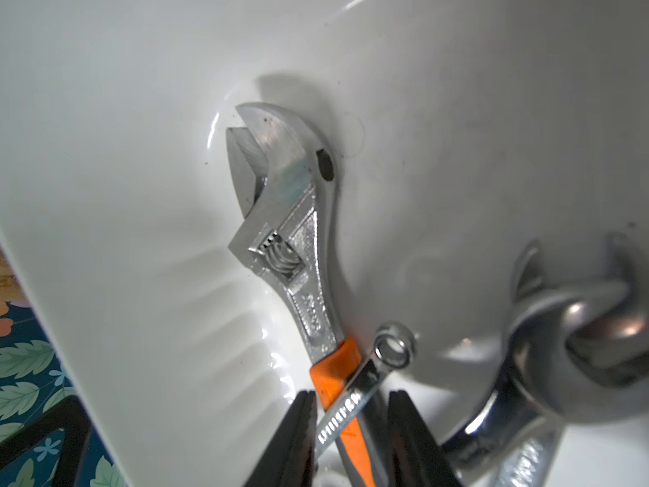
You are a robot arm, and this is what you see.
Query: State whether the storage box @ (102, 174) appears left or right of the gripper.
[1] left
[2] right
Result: 1
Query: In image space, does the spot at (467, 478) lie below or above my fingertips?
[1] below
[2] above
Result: 1
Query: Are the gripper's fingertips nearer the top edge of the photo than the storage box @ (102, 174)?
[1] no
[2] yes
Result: 1
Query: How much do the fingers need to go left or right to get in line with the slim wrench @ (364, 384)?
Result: 1.0 centimeters right
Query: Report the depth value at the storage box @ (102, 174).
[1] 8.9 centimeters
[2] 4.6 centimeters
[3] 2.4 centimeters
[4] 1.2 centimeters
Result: 1
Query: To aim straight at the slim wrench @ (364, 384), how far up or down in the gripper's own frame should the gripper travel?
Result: 0.4 centimeters up
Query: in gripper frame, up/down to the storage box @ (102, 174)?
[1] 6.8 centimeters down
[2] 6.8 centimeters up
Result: 2
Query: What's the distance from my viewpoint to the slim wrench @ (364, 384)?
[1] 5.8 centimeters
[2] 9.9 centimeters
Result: 2
